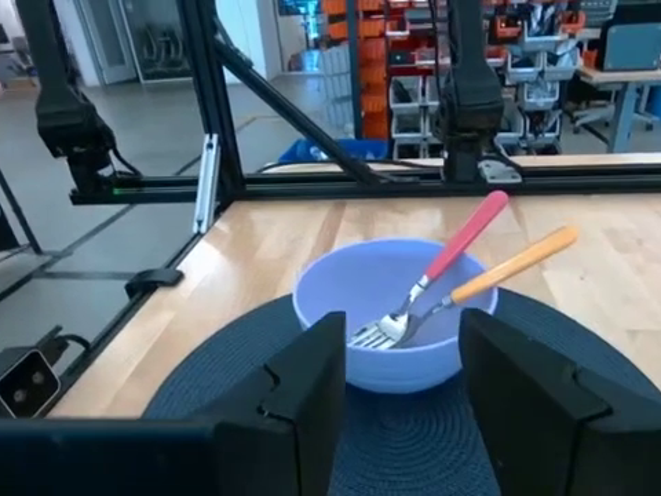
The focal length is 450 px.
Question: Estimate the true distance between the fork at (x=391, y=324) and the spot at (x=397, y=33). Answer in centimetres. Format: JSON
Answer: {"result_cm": 232.5}

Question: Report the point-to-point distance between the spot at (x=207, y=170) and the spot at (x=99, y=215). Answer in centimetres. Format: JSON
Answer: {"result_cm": 266.3}

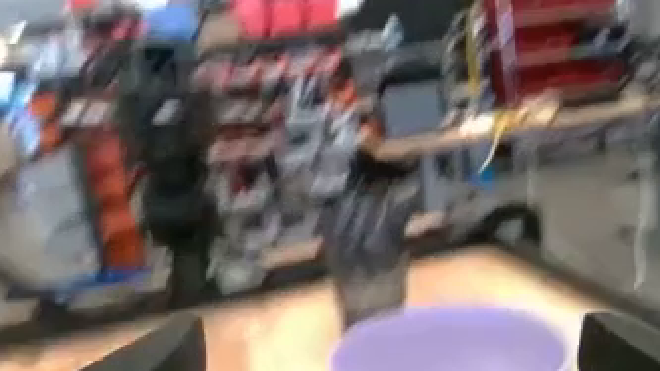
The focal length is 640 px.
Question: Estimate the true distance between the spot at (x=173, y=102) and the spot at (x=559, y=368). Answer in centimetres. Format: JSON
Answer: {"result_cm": 39.6}

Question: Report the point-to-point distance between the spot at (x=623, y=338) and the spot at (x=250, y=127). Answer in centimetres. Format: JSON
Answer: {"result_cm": 57.2}

